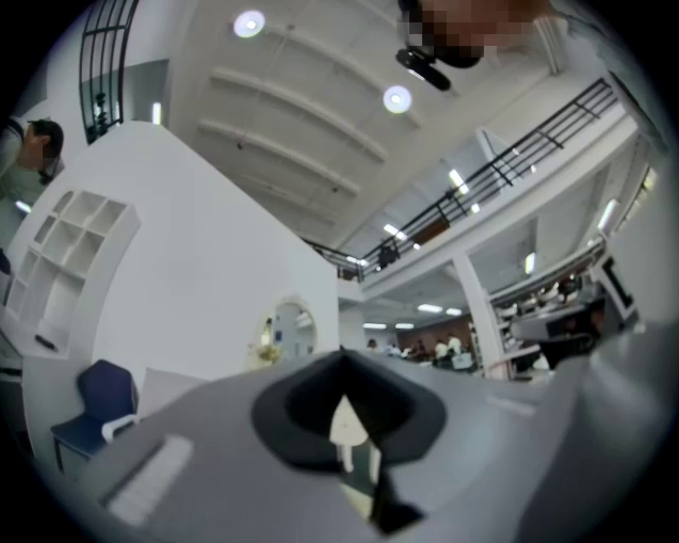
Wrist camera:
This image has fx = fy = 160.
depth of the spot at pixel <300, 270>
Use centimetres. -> 153
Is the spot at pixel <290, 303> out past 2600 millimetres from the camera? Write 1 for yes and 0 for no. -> 0
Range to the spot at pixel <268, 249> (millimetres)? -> 1426
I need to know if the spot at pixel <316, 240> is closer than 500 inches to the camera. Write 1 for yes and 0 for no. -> 1
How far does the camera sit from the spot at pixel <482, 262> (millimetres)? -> 3143
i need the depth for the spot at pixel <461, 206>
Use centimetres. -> 295
